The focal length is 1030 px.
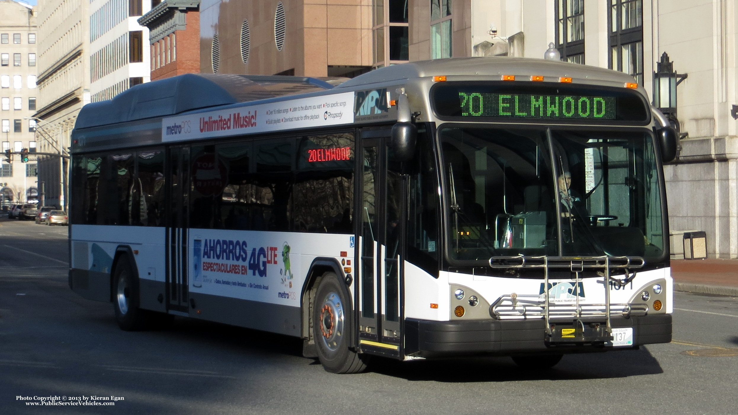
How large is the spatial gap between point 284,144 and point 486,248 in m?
3.11

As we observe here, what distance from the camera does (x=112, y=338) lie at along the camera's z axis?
13148 mm

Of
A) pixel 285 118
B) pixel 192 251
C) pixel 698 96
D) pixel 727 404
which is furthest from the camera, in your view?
pixel 698 96

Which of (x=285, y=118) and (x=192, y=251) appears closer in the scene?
(x=285, y=118)

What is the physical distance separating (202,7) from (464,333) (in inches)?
2386

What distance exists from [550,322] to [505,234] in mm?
817

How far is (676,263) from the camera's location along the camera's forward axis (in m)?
27.1

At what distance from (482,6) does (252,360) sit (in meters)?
29.6

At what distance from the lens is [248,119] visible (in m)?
11.5

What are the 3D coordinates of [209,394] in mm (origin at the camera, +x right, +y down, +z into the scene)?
(-1353, 1587, 8797)

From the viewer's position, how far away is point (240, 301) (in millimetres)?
11594

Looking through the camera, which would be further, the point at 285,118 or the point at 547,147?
the point at 285,118

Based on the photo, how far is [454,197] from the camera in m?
8.59

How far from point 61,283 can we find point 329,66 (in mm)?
28557

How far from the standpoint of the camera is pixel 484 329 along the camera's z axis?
8453 mm

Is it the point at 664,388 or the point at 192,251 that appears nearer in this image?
the point at 664,388

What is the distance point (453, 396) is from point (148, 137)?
7.01m

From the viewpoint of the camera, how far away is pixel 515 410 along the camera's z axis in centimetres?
790

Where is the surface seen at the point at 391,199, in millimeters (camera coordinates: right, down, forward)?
(200, -75, 9148)

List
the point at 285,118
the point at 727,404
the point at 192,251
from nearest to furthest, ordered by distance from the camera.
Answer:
the point at 727,404 → the point at 285,118 → the point at 192,251

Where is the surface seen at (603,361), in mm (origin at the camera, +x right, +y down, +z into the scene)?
(2416, 1591, 10680)

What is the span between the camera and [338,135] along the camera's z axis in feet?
32.7

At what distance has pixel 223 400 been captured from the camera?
8523mm
